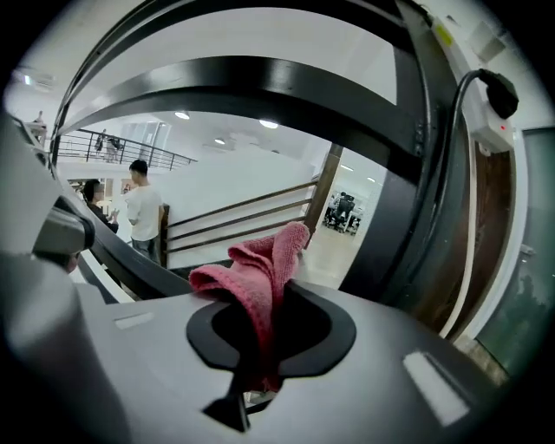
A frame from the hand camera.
estimated depth of the spot at pixel 205,124 - 4.87 m.
estimated depth of the spot at pixel 280,299 - 0.09 m.
estimated depth of the spot at pixel 183,251 - 1.55 m.
estimated depth of the spot at pixel 324,284 - 0.85 m.
estimated depth of the spot at pixel 299,197 - 1.35 m.
estimated depth of the spot at pixel 231,153 - 1.35 m.
